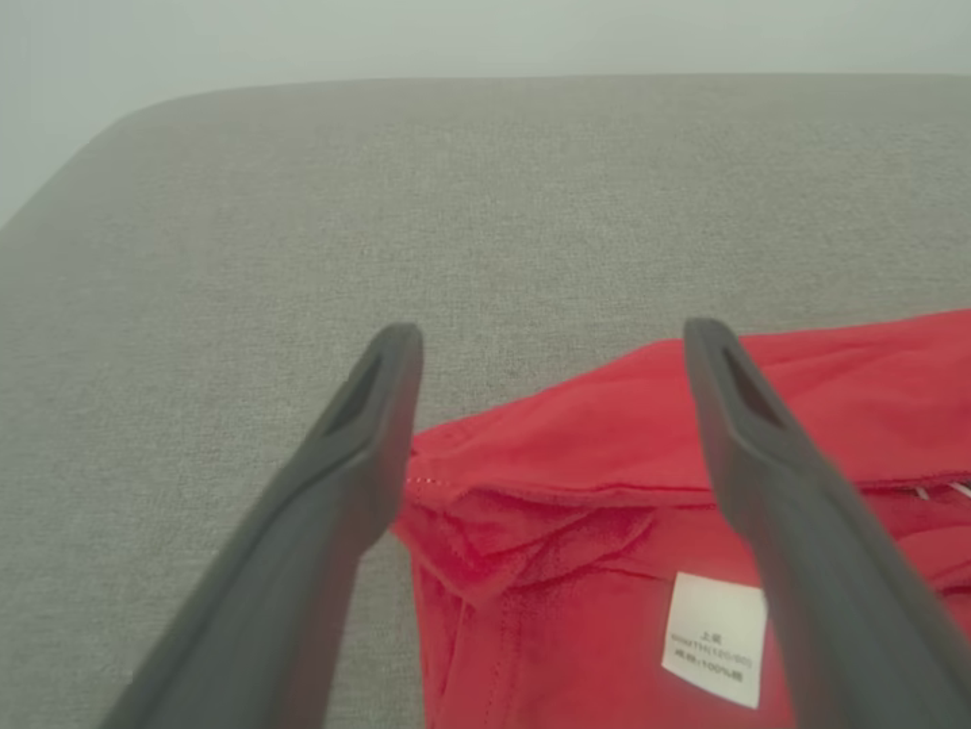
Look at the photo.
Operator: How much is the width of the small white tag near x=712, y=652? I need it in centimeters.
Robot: 2.5
